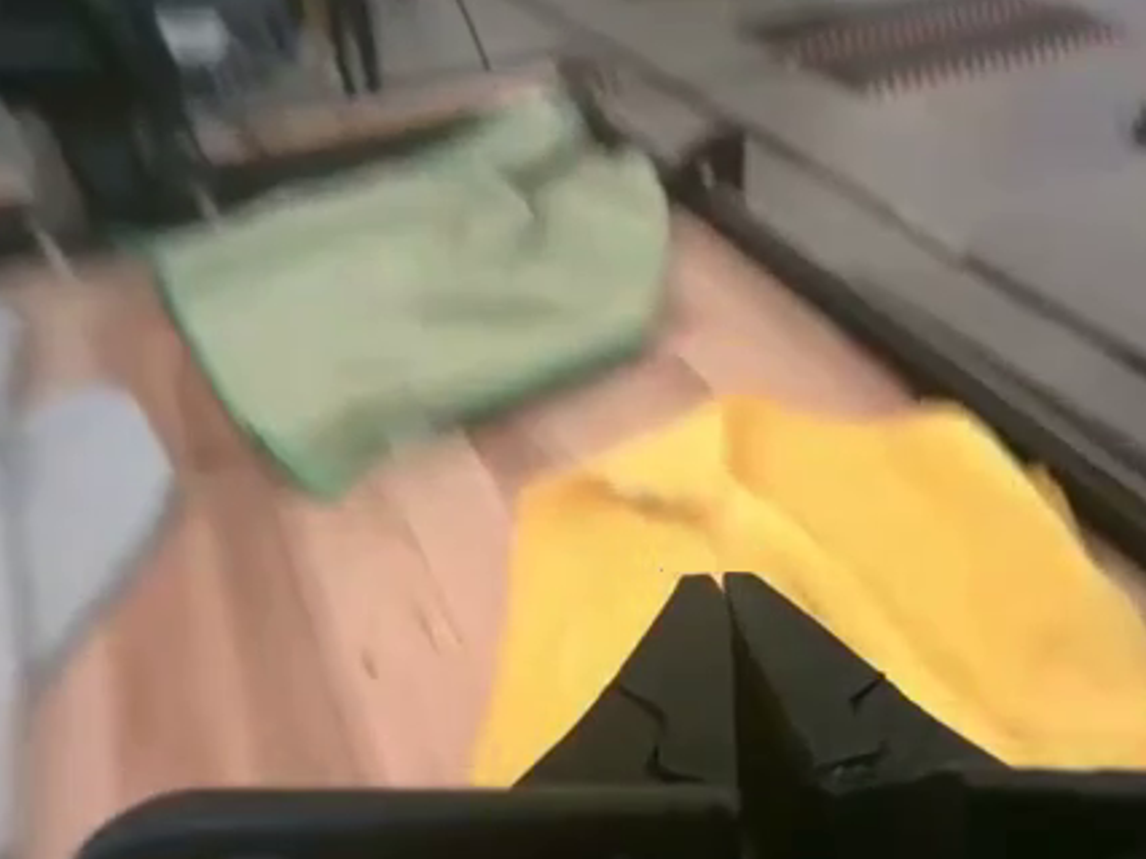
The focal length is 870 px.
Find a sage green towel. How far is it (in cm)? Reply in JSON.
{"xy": [414, 293], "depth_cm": 55.5}
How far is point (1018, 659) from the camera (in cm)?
33.6
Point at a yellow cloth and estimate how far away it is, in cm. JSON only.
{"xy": [884, 516], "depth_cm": 39.8}
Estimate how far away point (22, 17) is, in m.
0.519
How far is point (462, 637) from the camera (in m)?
0.353
